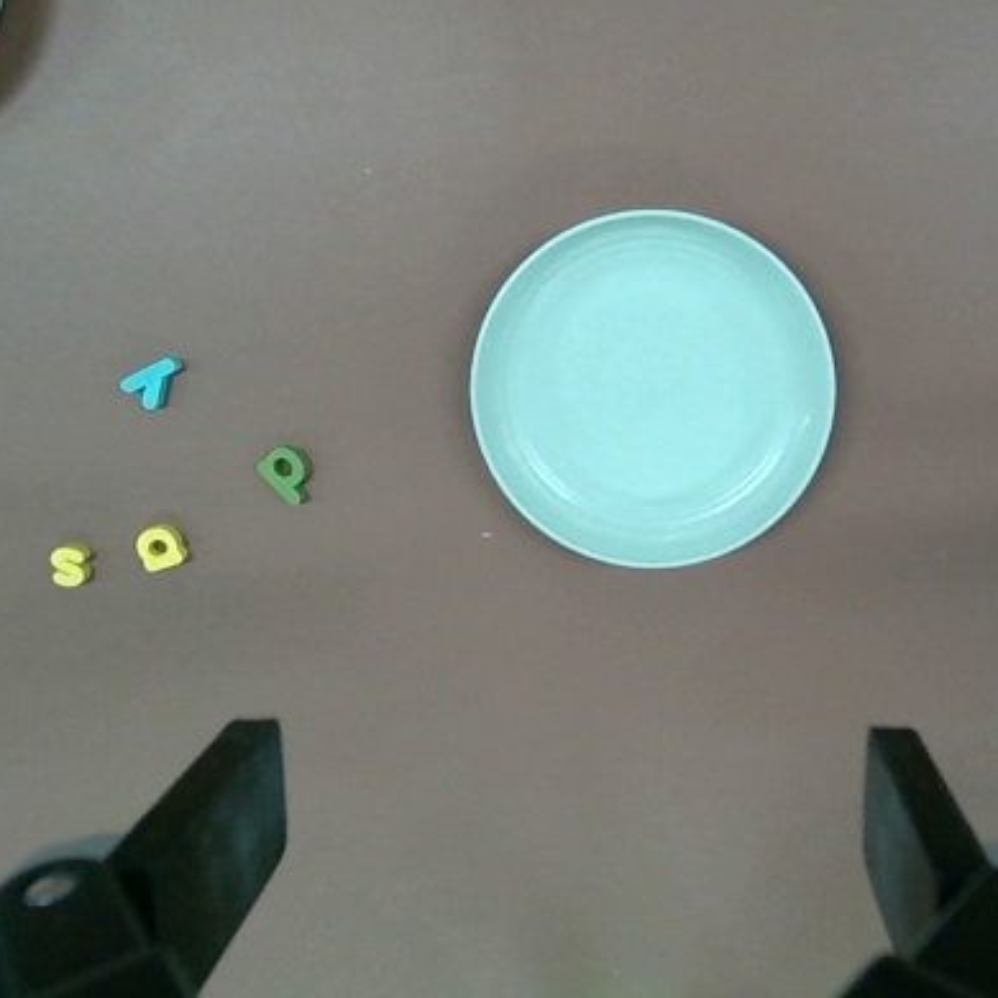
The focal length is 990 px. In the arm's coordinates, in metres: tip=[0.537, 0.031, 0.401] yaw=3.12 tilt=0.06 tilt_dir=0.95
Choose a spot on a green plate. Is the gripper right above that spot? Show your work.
Green plate: at (653, 392)
Spot straight below the gripper: (645, 378)
Error right in the picture ≈ 0.004 m
Error up in the picture ≈ -0.009 m
Picture right, in the arm's axes = (cos(yaw), sin(yaw)) = (cos(3.12), sin(3.12)) = (-1.000, 0.022)
Picture up, in the arm's axes = (-sin(yaw), cos(yaw)) = (-0.022, -1.000)
Move = error right × picture right + error up × picture up = 0.004 × (-1.000, 0.022) + (-0.009) × (-0.022, -1.000) = (-0.004, 0.009) m
Target = tip + move = (0.537, 0.031) + (-0.004, 0.009) = (0.533, 0.040) m
Length of the move = √((-0.004)² + 0.009²) = 0.010 m
Lined up (within 0.02 m)? 0.010 < 0.02, so yes
